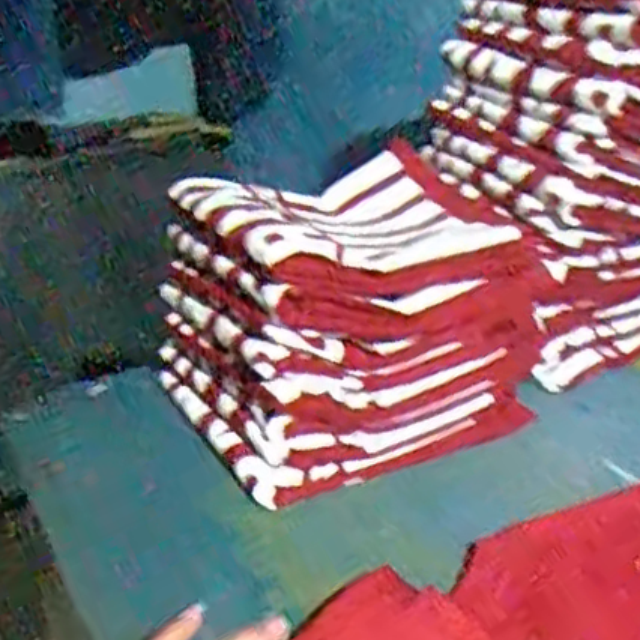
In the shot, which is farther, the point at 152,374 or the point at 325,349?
the point at 152,374

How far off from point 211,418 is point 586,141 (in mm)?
380

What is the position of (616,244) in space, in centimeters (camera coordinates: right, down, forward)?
(25.8, -6.6, 80.5)

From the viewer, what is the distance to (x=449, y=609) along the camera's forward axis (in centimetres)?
59.8

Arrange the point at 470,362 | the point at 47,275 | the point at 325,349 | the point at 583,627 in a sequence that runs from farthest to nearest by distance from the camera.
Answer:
the point at 47,275 → the point at 470,362 → the point at 325,349 → the point at 583,627

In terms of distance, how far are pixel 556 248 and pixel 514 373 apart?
113 millimetres

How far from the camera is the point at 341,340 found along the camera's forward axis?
69.6cm

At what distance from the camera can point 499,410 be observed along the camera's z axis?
0.807 metres

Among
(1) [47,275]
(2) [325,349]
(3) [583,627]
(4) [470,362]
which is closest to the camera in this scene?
(3) [583,627]

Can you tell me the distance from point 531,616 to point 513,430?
0.224 metres

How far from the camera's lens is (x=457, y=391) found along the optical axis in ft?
2.528

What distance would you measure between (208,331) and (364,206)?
190 mm

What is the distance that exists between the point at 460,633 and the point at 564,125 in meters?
0.413

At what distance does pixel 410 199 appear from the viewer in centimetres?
86.3

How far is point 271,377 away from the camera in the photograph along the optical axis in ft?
2.263

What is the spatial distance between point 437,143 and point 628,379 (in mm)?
287

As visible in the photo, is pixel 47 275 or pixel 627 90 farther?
pixel 47 275

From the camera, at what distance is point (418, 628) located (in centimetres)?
57.8

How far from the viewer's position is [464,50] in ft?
2.733

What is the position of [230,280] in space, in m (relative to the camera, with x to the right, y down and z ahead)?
(-0.068, -0.031, 0.713)

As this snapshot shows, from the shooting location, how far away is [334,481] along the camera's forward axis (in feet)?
2.388

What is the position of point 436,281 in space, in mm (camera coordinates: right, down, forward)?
(90, -30, 720)

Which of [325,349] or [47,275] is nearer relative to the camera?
[325,349]
